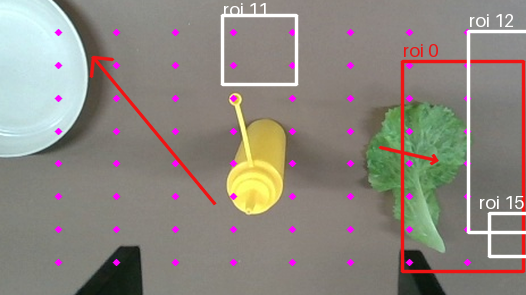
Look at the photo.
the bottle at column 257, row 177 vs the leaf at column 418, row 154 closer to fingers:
The bottle
